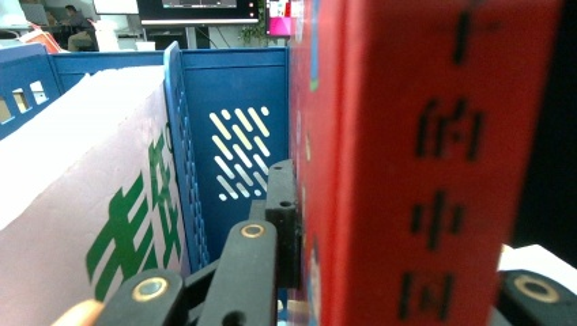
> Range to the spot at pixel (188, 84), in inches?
8.7
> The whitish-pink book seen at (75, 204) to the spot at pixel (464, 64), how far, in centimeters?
6.6
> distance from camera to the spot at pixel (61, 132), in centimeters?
7.0
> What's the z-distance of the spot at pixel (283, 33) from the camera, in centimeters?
167.6
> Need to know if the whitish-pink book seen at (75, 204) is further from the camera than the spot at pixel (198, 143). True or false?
False
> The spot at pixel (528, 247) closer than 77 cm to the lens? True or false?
True
